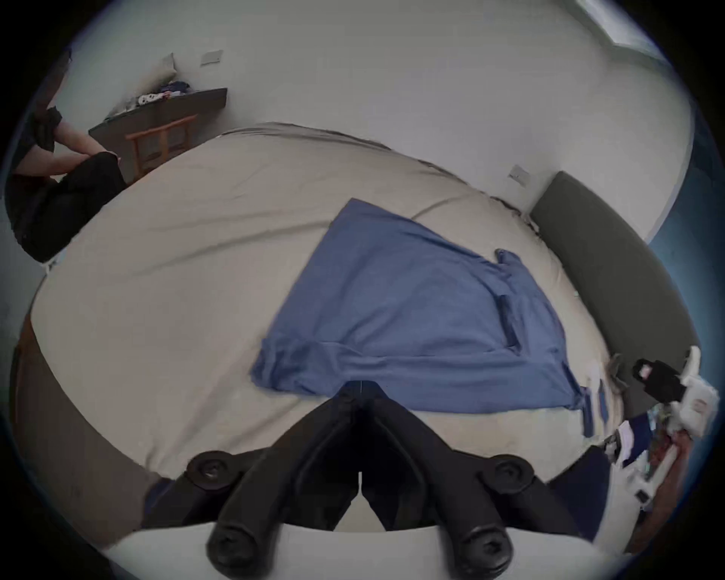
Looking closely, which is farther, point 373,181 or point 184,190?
point 373,181

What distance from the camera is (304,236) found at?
38.3cm

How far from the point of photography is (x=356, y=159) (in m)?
0.779

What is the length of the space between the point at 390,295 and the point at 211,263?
0.979 feet

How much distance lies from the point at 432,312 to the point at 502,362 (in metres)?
0.167

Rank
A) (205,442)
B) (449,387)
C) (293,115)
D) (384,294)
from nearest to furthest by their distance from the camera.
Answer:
(205,442)
(449,387)
(384,294)
(293,115)

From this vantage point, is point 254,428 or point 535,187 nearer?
point 254,428

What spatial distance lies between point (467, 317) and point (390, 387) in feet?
0.690

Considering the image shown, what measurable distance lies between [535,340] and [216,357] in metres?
0.594

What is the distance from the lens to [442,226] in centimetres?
57.9

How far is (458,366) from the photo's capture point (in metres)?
0.298

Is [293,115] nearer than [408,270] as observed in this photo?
No

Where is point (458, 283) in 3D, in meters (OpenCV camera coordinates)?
(0.202, -0.016, 0.423)

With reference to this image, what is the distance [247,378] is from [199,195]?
1.481 feet

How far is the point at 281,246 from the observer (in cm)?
35.0

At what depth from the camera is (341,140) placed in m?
0.939

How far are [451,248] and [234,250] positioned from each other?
474 millimetres

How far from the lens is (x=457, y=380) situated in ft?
0.932

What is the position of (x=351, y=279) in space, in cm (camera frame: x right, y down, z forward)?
(-1.9, -1.8, 34.6)

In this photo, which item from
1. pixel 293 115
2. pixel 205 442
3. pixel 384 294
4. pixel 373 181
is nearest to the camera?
pixel 205 442

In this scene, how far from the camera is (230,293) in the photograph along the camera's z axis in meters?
0.267

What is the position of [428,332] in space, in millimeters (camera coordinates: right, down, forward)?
(103, 65, 322)

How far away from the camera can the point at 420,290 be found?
14.88 inches
